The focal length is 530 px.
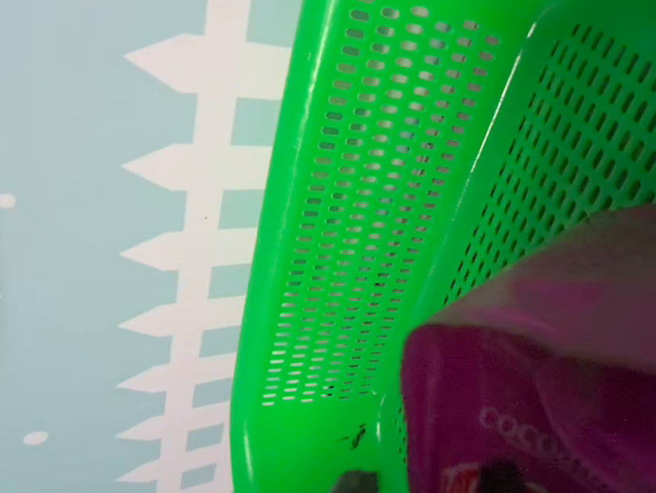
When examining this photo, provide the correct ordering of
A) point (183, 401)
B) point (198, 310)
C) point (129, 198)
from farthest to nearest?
point (183, 401)
point (198, 310)
point (129, 198)

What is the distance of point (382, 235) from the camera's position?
0.951 ft

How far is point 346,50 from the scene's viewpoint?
0.22 meters

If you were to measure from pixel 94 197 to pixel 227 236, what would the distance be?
8.2 cm

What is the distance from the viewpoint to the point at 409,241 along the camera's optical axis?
29.8 centimetres

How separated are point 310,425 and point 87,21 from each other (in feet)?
0.84

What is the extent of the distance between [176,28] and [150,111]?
46mm

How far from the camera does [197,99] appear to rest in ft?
1.00

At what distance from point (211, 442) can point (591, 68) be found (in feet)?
1.48

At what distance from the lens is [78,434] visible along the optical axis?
0.46 metres

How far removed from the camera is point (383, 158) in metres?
0.26

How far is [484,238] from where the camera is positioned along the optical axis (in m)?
0.27

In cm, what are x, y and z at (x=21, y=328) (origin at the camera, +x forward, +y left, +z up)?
(37.2, 18.1, -4.5)

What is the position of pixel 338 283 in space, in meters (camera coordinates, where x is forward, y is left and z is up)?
(0.305, -0.008, -0.018)

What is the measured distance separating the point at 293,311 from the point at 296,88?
0.12 m

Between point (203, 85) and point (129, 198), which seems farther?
point (129, 198)

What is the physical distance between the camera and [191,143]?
323 millimetres

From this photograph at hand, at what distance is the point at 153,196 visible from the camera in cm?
33.9

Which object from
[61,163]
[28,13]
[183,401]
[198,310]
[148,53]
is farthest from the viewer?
[183,401]

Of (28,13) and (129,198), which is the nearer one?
(28,13)

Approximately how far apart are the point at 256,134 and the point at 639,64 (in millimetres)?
218

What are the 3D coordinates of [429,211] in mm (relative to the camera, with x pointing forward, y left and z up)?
(287, -57, 18)

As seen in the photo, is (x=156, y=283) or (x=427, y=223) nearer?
(x=427, y=223)
